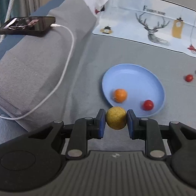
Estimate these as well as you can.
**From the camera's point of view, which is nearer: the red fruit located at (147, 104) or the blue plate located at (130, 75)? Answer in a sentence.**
When the red fruit located at (147, 104) and the blue plate located at (130, 75) are compared by distance to the camera, the closer is the red fruit.

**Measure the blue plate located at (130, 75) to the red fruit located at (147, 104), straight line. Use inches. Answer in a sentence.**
The vector from the blue plate located at (130, 75) to the red fruit located at (147, 104) has a length of 5.0 inches.

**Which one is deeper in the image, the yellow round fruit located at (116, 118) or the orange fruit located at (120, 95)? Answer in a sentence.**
As for the orange fruit located at (120, 95) and the yellow round fruit located at (116, 118), the farther away is the orange fruit.

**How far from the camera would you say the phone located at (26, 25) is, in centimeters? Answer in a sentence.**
Relative to the camera, the phone located at (26, 25) sits at a depth of 26.7 centimeters.

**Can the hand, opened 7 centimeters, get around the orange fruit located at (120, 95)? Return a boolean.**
True

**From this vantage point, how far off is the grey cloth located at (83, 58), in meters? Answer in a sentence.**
The camera is separated from the grey cloth located at (83, 58) by 0.484 meters.

